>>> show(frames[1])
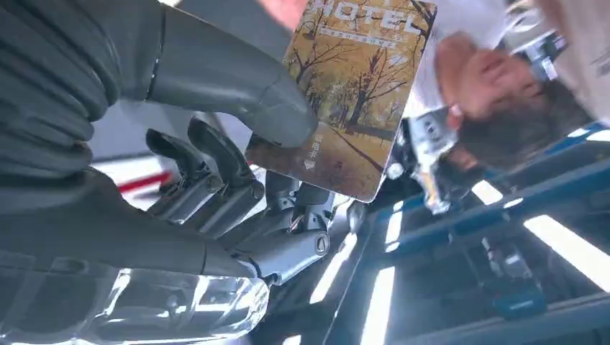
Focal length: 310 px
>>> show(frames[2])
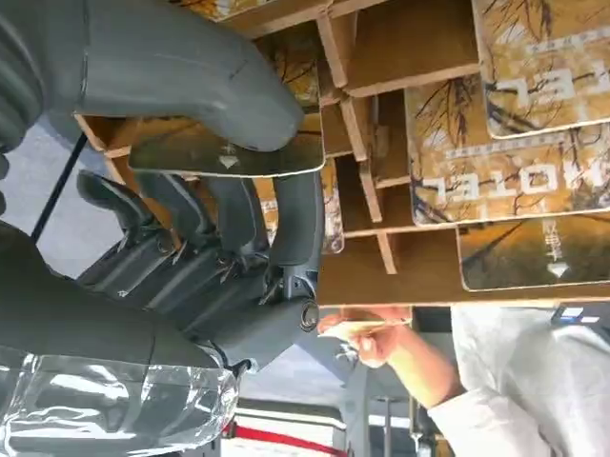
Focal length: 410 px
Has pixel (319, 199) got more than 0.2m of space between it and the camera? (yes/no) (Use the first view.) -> No
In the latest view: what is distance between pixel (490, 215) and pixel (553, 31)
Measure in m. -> 0.054m
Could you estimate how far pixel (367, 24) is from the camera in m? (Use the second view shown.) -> 0.147m
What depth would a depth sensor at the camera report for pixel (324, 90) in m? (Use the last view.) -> 0.137m
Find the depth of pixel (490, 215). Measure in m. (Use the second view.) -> 0.134m
